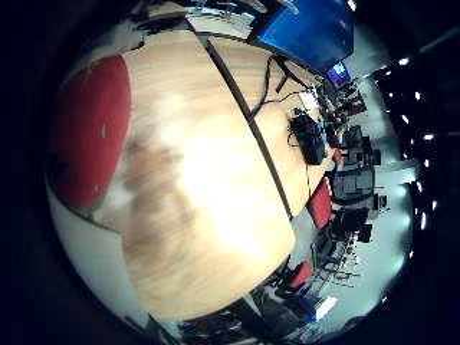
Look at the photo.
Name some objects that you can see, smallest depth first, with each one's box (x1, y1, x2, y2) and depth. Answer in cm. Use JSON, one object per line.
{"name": "black cable", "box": [250, 55, 275, 121], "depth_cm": 33.3}
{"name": "black electronic device", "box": [289, 108, 328, 165], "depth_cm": 33.4}
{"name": "red chair", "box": [306, 178, 332, 229], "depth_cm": 81.4}
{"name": "red chair", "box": [332, 148, 344, 165], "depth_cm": 132.1}

